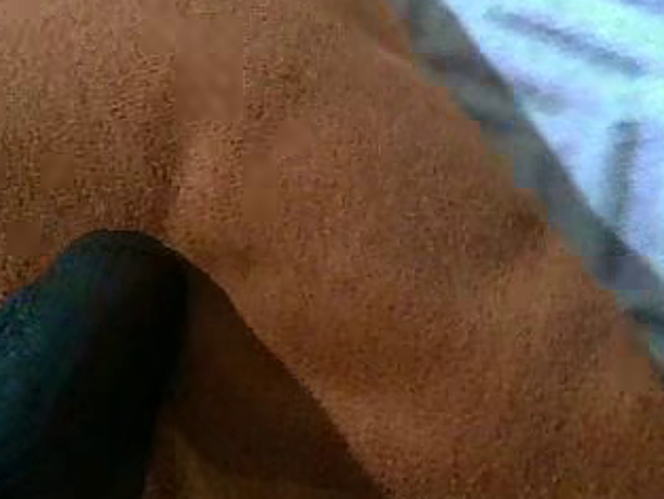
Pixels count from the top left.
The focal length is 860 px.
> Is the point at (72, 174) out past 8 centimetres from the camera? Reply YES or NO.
YES
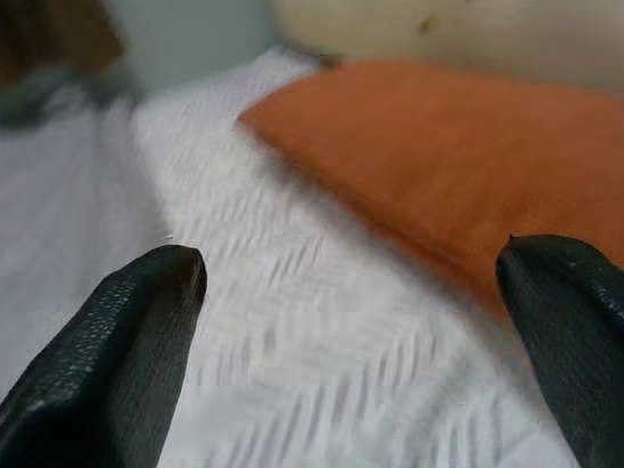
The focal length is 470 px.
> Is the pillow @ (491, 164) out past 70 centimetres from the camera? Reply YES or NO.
NO
